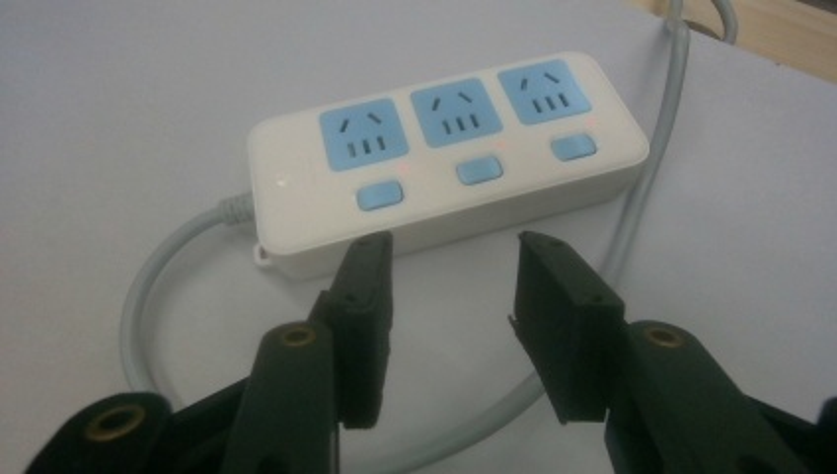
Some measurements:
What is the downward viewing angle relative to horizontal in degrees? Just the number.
64

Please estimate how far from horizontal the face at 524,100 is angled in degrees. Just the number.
1

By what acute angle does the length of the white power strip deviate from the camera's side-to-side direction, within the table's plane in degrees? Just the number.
15

